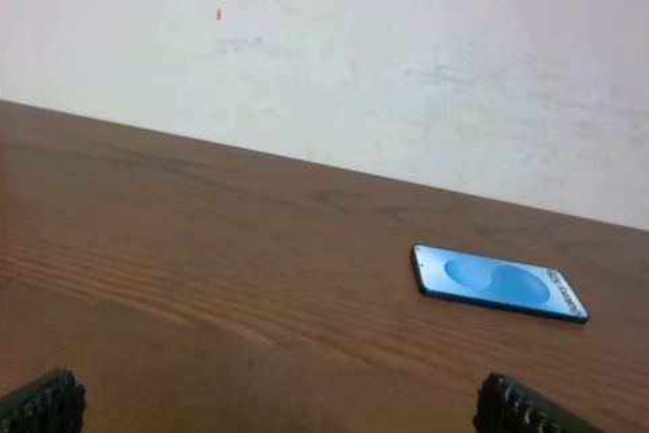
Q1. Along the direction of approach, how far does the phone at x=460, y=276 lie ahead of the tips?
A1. 28.0 cm

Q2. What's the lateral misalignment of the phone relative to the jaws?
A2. 16.5 cm to the right

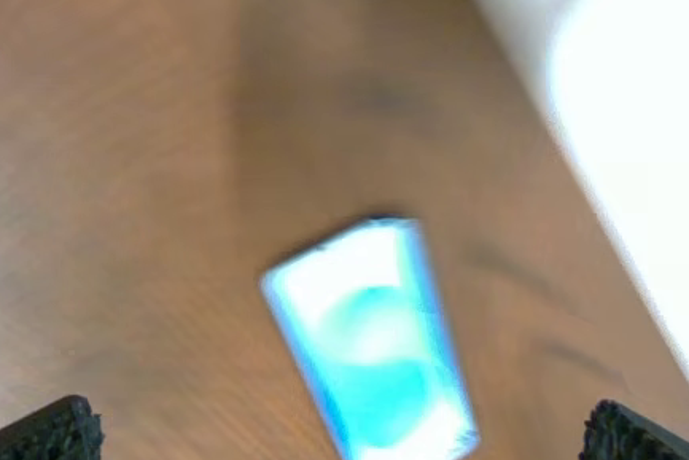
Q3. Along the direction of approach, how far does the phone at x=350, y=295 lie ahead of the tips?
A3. 15.1 cm

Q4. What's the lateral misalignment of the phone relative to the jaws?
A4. 0.3 cm to the right

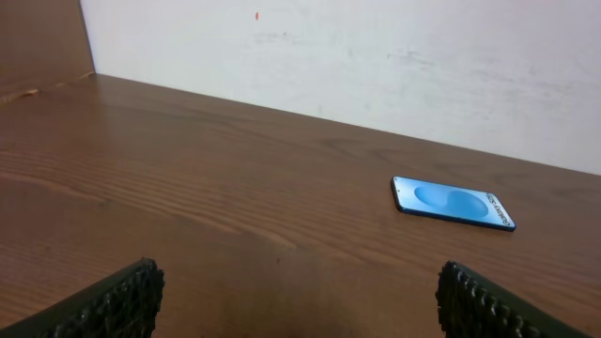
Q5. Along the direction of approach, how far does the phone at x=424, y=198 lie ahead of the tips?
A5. 27.9 cm

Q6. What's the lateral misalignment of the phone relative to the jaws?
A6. 16.3 cm to the right

